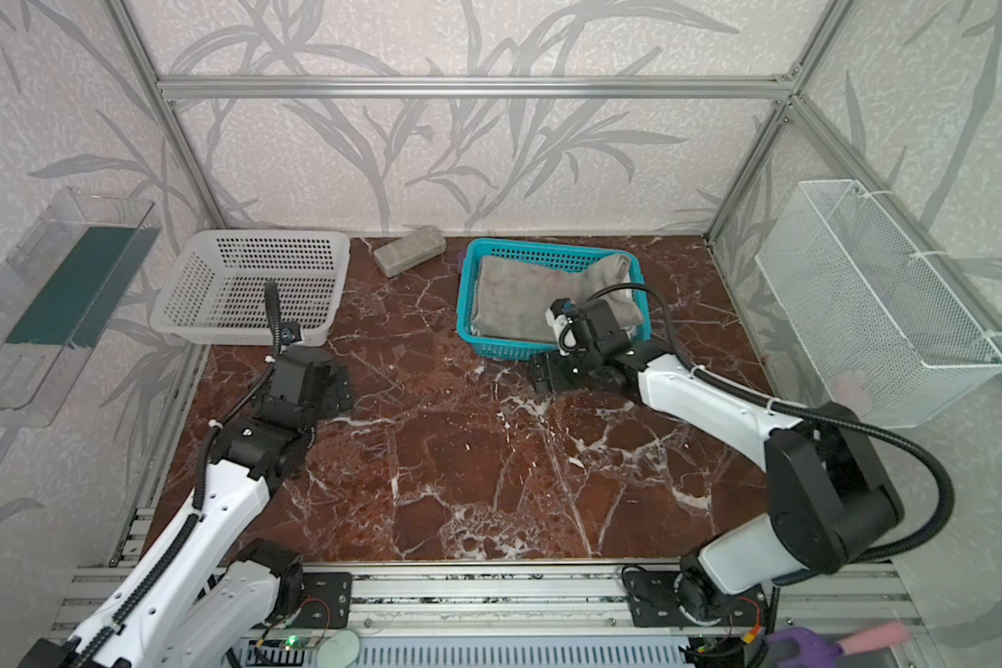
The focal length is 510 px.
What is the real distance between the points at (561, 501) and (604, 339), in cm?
31.9
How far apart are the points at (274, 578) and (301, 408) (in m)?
0.229
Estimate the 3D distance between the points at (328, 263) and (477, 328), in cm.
38.5
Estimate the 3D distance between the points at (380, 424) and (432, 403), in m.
0.103
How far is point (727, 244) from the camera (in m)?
1.261
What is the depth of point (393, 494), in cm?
86.2
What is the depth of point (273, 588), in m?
0.630
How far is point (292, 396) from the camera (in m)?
0.595
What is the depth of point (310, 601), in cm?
74.9
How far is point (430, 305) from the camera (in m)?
1.125
